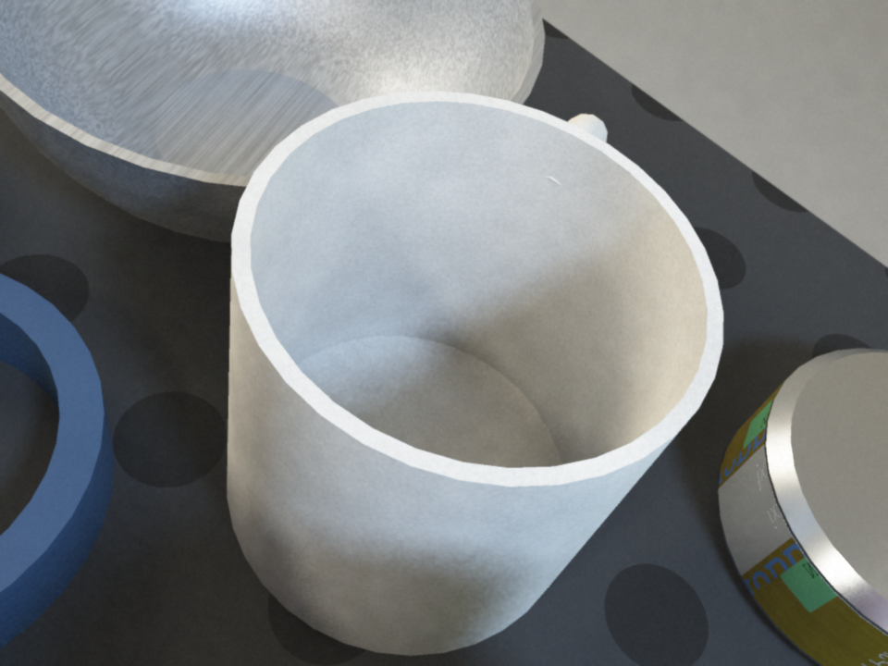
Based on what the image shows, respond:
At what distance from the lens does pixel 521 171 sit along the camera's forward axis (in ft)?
0.64

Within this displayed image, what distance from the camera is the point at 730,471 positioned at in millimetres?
234

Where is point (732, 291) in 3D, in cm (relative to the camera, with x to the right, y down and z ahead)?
(9.3, -1.3, 28.9)

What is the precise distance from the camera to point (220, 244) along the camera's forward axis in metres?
0.26

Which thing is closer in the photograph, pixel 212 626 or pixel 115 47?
pixel 212 626

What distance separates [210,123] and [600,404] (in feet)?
0.51

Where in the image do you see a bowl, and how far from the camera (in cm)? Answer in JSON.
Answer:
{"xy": [232, 83], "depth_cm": 29.2}

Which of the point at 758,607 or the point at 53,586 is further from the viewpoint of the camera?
the point at 758,607

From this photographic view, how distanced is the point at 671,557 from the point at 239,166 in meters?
0.17

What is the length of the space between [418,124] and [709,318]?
0.07 m

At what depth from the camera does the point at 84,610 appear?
19.3 centimetres

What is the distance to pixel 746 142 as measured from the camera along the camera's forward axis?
1.51 m

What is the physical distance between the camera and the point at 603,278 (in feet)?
0.65

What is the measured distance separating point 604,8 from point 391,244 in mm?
1589

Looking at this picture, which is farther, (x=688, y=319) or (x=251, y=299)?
(x=688, y=319)

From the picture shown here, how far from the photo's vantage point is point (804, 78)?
1.66 m

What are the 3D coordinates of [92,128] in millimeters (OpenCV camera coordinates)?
(-101, -59, 259)

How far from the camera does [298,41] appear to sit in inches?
11.99
